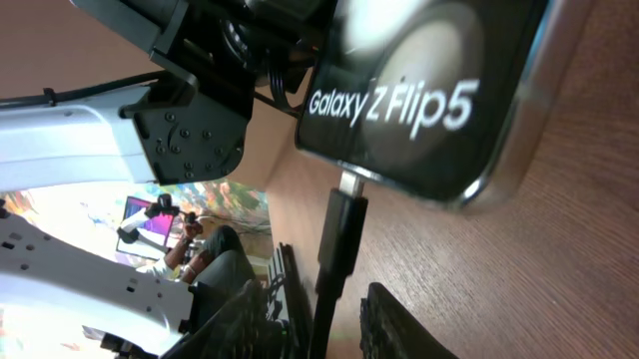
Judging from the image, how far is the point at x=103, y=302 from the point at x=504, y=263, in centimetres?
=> My estimate is 34.3 centimetres.
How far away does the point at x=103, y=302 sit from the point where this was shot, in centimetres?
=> Depth: 30.1 centimetres.
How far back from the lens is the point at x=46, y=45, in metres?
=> It's 0.659 metres away.
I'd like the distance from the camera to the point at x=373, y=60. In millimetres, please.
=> 69 millimetres.
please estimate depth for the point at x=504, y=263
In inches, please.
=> Around 8.6 inches.
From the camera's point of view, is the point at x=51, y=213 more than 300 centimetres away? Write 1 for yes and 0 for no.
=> 0
